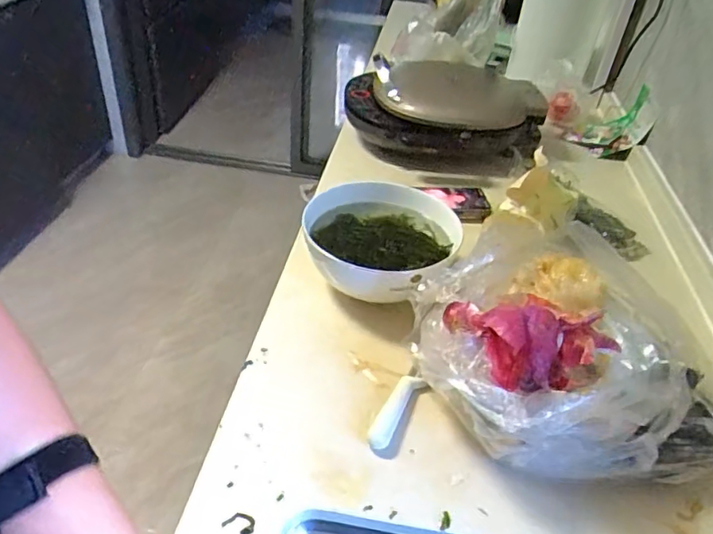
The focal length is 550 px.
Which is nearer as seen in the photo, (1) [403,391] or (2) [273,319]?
(1) [403,391]

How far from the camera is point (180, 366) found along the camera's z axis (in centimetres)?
180.2

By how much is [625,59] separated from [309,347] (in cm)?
107.2

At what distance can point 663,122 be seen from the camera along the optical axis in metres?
1.16

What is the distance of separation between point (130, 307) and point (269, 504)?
1.77 metres

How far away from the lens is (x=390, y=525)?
0.52 m

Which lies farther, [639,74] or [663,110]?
[639,74]

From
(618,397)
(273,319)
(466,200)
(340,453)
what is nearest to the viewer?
(618,397)

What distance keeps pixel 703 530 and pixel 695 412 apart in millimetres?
114

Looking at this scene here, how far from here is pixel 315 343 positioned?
67.8 centimetres

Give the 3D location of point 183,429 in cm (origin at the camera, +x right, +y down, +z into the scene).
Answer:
(-46.5, 43.6, 148.9)

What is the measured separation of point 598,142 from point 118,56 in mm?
2178

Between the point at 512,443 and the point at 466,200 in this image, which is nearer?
the point at 512,443

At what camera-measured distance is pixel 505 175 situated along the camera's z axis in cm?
105.2

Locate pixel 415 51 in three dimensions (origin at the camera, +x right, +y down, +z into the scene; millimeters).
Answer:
(136, -498, 1283)

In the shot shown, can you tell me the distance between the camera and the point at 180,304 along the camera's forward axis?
2.05m

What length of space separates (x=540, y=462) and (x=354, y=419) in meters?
0.19

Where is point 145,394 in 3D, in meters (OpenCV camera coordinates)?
(-0.644, 0.389, 1.690)

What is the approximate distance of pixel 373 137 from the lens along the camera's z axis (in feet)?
3.49

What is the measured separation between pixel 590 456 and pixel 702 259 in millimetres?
449

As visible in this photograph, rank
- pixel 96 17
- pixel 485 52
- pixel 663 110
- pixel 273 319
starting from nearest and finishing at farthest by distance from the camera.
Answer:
pixel 273 319 → pixel 663 110 → pixel 485 52 → pixel 96 17

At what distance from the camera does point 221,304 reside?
2.04m

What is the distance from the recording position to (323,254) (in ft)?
2.23
